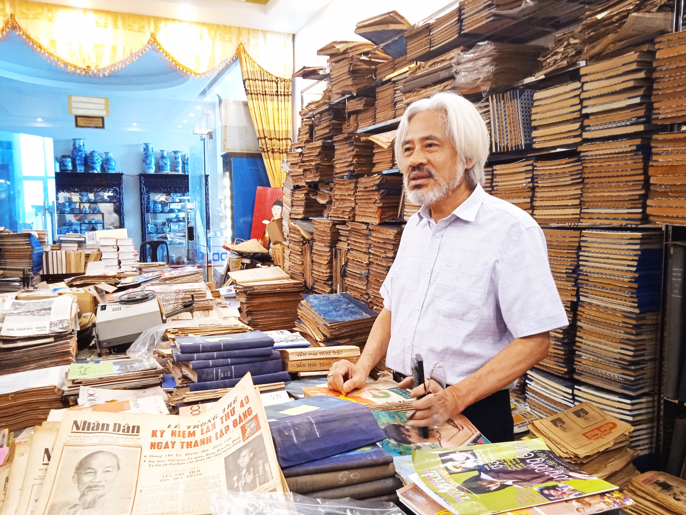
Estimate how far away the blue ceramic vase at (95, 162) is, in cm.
764.1
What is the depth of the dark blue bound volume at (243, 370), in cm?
173.4
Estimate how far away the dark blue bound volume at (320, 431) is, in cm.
96.0
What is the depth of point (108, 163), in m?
7.836
